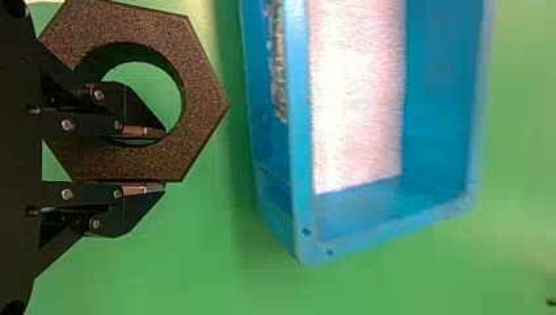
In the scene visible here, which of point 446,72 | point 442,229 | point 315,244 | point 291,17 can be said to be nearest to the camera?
point 291,17

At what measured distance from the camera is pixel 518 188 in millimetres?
550

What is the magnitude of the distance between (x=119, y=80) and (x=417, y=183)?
36.4 centimetres

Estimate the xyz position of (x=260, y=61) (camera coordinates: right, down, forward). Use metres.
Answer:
(-0.019, -0.099, 0.282)

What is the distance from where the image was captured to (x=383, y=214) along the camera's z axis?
29.8 cm

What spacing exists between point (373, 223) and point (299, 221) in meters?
0.092

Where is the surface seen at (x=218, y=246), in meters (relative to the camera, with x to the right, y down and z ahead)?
(-0.069, 0.097, 0.321)

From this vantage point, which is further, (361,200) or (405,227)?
(361,200)

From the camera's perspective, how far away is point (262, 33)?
27.6cm

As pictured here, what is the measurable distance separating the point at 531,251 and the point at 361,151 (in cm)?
56.0

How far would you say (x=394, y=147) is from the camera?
386 millimetres

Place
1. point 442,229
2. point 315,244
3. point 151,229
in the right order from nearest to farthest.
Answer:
point 315,244 → point 151,229 → point 442,229

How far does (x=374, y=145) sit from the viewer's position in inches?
14.62

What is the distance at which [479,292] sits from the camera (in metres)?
0.565

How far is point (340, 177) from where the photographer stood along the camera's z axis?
359mm

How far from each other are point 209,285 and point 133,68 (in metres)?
0.244

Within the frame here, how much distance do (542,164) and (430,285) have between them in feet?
1.145

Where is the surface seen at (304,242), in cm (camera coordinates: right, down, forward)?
(2.2, 7.0, 24.1)

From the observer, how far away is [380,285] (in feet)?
1.455

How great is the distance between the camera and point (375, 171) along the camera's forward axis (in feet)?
1.249

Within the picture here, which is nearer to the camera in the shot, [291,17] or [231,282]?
[291,17]

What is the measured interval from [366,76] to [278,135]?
146mm
